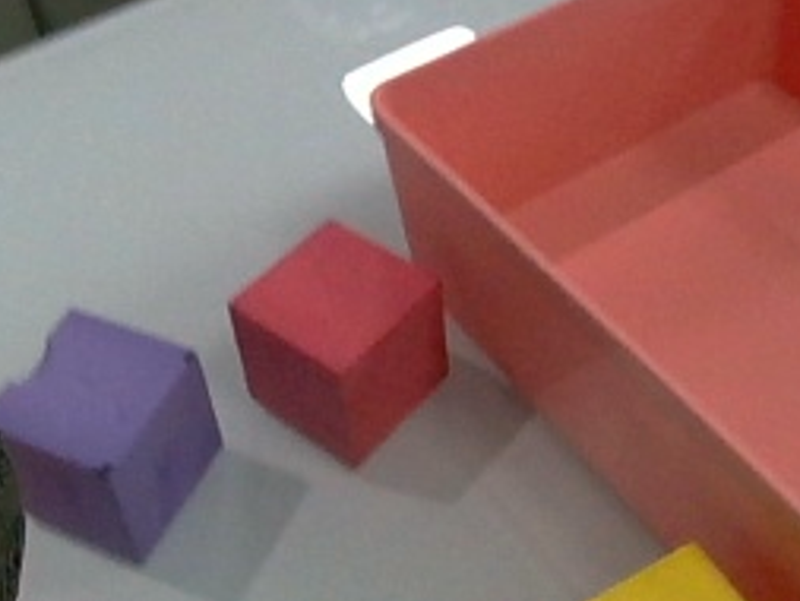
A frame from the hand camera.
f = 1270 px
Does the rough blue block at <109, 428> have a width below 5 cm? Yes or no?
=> No.
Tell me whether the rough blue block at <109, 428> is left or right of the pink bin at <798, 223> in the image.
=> Left.
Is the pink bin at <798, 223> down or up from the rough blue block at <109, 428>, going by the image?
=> Up.
